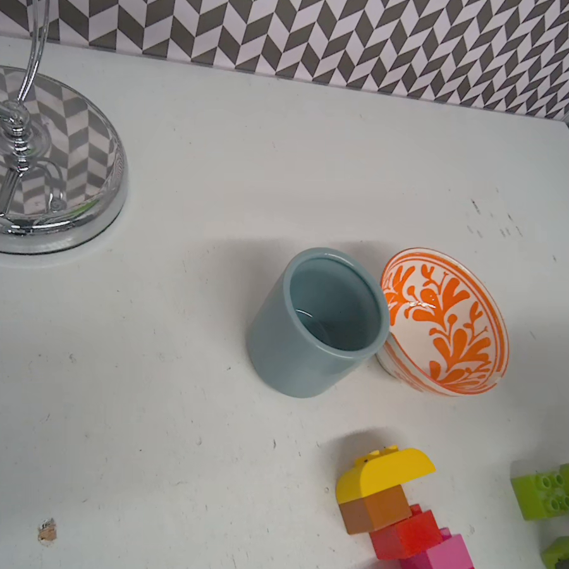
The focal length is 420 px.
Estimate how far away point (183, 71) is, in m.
0.42
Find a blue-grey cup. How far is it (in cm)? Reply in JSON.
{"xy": [319, 318], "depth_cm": 32.4}
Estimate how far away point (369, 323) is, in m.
0.29
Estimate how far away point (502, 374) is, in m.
0.31
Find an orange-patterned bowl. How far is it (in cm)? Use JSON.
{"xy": [446, 350], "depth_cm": 35.9}
